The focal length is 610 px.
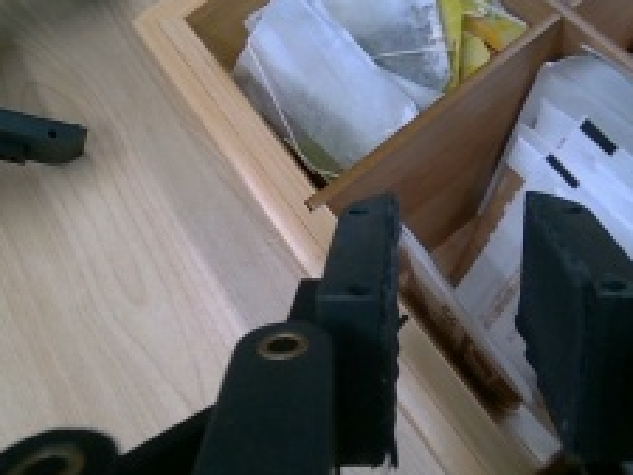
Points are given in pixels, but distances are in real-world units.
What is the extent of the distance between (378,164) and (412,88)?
0.030m

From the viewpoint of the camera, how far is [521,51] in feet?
0.419

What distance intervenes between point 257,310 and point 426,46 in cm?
10.7

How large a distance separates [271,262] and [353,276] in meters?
0.142

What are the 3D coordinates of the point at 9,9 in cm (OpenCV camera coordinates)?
(-14.5, -11.0, 31.0)

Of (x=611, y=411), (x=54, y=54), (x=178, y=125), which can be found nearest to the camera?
(x=611, y=411)

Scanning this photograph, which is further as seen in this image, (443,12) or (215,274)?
(215,274)

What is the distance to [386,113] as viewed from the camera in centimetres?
14.6

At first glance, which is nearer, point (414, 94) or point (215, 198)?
point (414, 94)

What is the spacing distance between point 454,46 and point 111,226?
15.4cm

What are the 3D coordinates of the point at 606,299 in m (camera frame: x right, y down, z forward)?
(0.034, 0.007, 0.068)

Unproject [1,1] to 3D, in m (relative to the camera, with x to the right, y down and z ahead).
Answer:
(-0.151, -0.115, 0.314)

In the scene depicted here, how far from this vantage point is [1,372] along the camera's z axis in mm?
240

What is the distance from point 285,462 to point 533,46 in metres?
0.109

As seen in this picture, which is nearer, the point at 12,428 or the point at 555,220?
the point at 555,220

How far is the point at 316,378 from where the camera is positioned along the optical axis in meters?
0.064

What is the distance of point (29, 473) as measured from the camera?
59mm

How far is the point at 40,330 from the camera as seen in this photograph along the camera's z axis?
0.240 metres

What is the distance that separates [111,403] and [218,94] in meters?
0.122

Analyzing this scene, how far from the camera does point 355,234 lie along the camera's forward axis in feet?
0.284

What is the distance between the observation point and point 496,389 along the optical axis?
117mm

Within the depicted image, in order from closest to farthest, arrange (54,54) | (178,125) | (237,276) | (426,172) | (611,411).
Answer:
1. (611,411)
2. (426,172)
3. (237,276)
4. (178,125)
5. (54,54)

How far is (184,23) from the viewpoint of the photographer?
16.2cm
